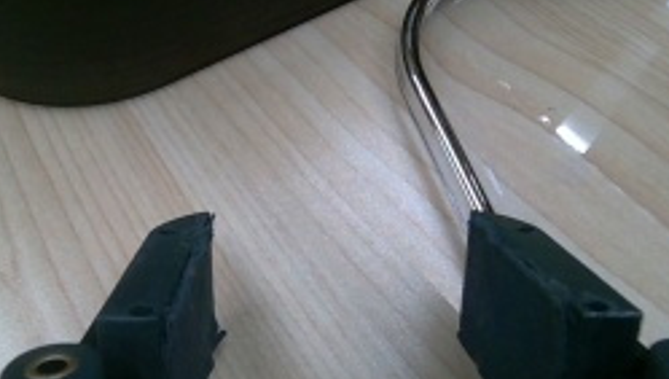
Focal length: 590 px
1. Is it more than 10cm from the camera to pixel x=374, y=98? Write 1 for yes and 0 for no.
1
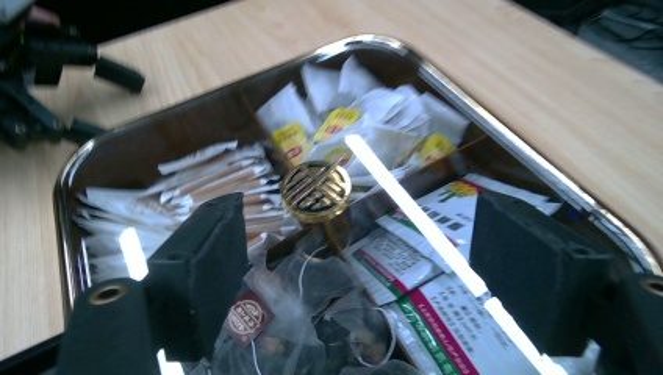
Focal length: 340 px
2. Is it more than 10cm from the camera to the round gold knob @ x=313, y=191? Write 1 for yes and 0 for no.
1
